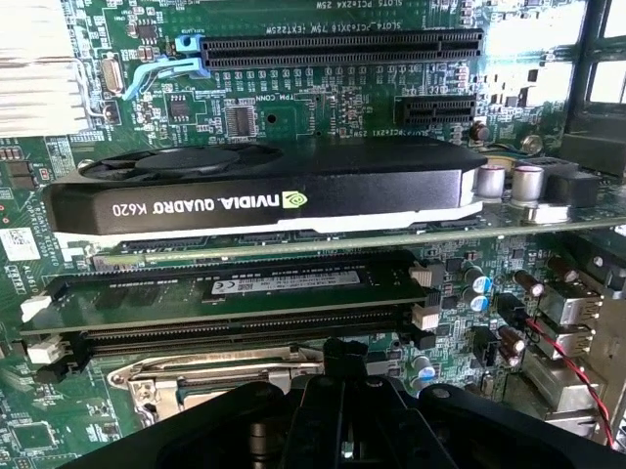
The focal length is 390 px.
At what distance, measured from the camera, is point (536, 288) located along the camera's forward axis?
0.158 metres

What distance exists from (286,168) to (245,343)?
109 mm

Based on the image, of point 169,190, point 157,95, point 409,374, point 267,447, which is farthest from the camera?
point 409,374

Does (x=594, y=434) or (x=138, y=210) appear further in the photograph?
(x=594, y=434)

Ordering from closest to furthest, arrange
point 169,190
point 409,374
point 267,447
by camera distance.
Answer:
point 169,190, point 267,447, point 409,374

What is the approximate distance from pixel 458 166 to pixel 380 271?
0.249ft

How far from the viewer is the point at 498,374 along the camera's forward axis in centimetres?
19.1

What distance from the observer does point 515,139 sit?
0.477 ft

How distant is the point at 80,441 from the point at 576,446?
0.203 metres

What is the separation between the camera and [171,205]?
7.2cm

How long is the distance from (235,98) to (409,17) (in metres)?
0.064

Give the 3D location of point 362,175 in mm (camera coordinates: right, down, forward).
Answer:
(9, -12, 73)

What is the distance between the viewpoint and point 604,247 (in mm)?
133

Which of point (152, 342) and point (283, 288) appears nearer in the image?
point (283, 288)

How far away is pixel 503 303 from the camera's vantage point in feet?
0.555

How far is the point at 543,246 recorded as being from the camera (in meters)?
0.165

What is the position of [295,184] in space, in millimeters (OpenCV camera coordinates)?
(-3, -10, 73)

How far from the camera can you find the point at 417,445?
75mm

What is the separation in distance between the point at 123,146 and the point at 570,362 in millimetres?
182

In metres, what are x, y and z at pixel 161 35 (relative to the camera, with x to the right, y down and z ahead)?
(-0.048, -0.065, 0.122)

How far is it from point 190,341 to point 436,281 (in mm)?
105

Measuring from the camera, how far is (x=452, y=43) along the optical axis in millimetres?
122

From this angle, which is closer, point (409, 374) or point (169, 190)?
point (169, 190)
